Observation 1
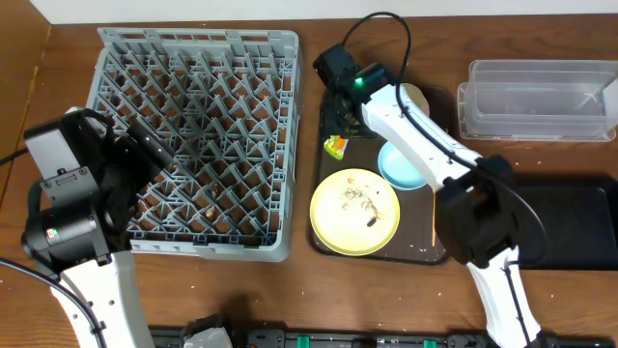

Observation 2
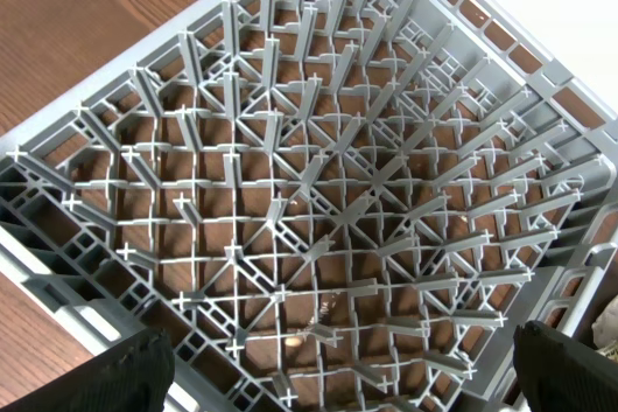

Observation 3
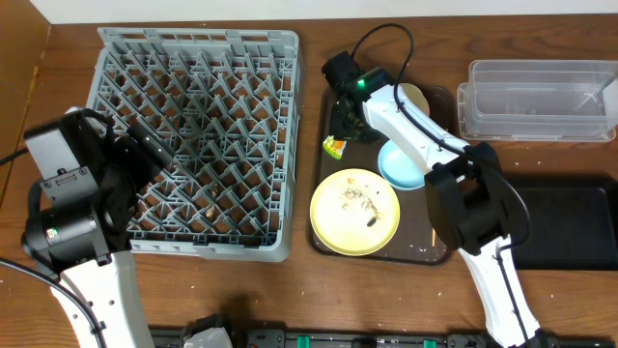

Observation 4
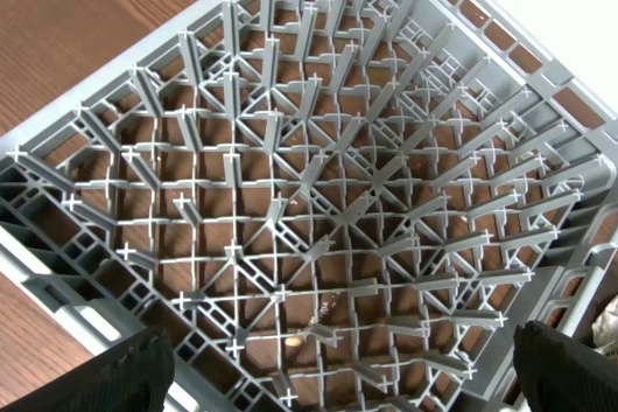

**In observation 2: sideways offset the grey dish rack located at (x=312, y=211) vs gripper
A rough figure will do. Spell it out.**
Three centimetres left.

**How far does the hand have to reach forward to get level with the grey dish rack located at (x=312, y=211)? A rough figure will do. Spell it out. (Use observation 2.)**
Twenty-nine centimetres.

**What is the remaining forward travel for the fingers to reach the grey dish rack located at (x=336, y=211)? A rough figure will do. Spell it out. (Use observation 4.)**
Twenty-nine centimetres.

